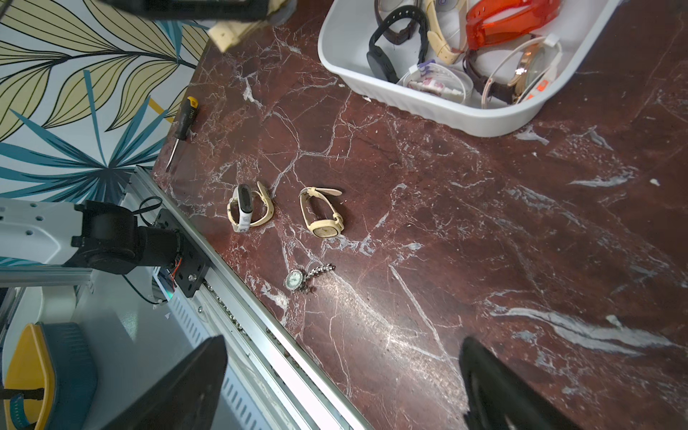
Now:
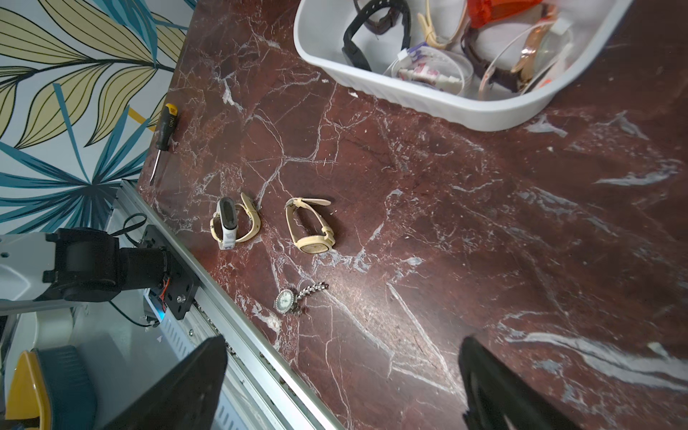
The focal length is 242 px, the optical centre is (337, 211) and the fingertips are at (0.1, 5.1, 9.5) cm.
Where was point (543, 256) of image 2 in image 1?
[525, 243]
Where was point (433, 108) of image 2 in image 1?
[438, 114]
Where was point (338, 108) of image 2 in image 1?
[353, 110]
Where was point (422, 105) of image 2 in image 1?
[429, 112]
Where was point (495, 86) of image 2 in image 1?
[493, 99]
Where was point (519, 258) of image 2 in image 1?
[504, 245]
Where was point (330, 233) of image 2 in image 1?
[340, 219]
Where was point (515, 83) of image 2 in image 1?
[510, 96]
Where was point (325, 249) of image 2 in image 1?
[335, 234]
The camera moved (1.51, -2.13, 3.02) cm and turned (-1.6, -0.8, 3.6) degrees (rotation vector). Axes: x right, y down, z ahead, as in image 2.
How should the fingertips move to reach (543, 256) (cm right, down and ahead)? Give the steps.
In image 1: (525, 243)
Lens distortion: small
Without the rotation = (525, 243) rotated by (1.6, 0.8, -3.6) degrees = (531, 224)
Parallax in y = 224 - 256 = -32 px
Pixels from centre = 224 - 211 = 13 px
Depth = (focal length * move down - pixels from centre * move ahead) / parallax = (242 * (-2.13) - 13 * 3.02) / (-32) = (-515.46 - 39.26) / (-32) = -554.72 / (-32) = 17.3 cm
Right of the camera ≈ 14.8 cm
Down from the camera ≈ 3.0 cm
From the fingertips = (right, down, depth) - fingertips = (14.8, 3.0, 17.3) - (0.1, 5.1, 9.5) = (14.7, -2.1, 7.8) cm
If I closed now, would that point be between the fingertips? no
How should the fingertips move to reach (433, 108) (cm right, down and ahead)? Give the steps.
In image 1: (438, 114)
Lens distortion: small, but non-square pixels can throw off triangulation
Depth by eye ≈ 19.8 cm
Right of the camera ≈ 7.8 cm
Down from the camera ≈ -7.9 cm
From the fingertips = (right, down, depth) - fingertips = (7.8, -7.9, 19.8) - (0.1, 5.1, 9.5) = (7.7, -13.0, 10.3) cm
If I closed now, would that point be between the fingertips? no
